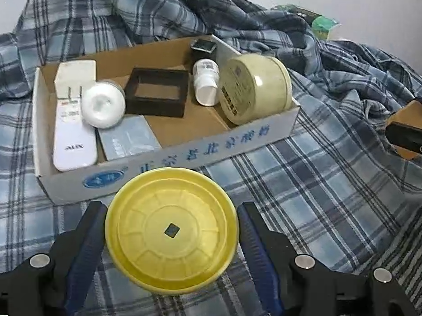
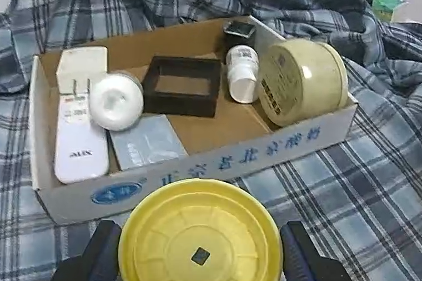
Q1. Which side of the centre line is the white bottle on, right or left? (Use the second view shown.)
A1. left

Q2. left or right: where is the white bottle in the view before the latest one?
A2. left

